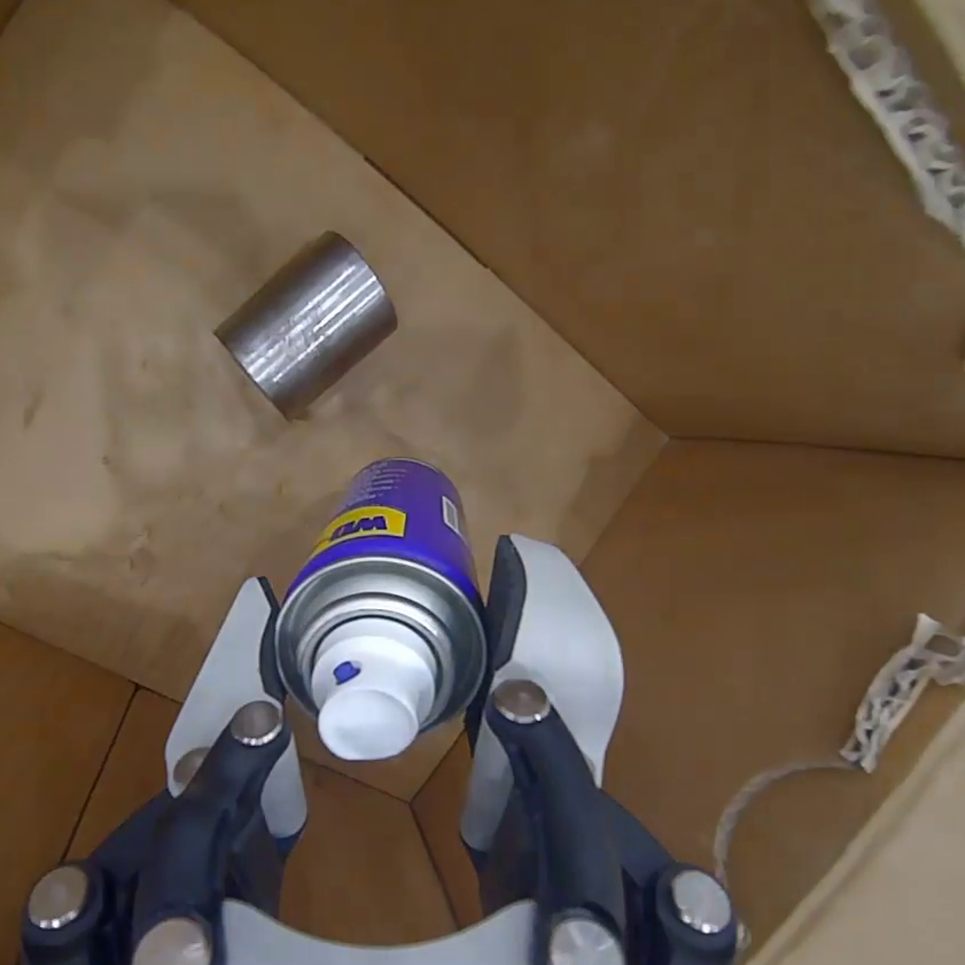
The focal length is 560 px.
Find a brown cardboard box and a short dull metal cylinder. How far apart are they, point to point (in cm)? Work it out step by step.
Brown cardboard box: pixel (834, 296), depth ≈ 12.5 cm
Short dull metal cylinder: pixel (306, 325), depth ≈ 18.3 cm
Gap across the image ≈ 13.6 cm
Depth gap = 18.3 − 12.5 = 5.8 cm
Distance = √(gap across the image² + depth gap²) = √(13.6² + 5.8²) = 14.8 cm
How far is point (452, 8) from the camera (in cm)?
11.5
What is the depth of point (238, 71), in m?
0.19
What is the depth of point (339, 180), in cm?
20.3
